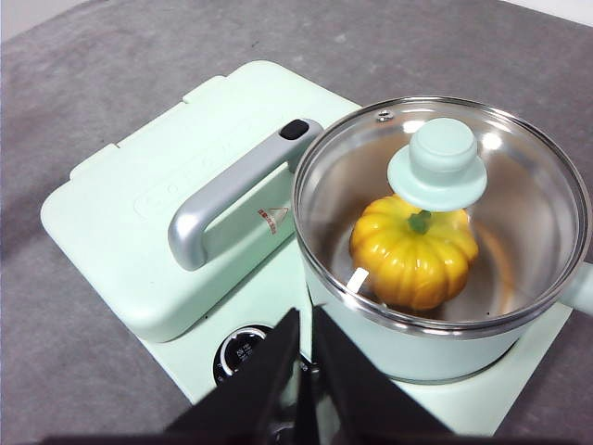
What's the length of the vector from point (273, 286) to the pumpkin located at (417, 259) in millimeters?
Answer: 109 mm
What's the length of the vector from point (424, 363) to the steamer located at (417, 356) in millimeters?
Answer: 13 mm
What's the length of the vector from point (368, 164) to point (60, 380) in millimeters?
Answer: 298 mm
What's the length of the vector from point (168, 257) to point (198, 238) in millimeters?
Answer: 37 mm
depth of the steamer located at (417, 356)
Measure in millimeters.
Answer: 223 mm
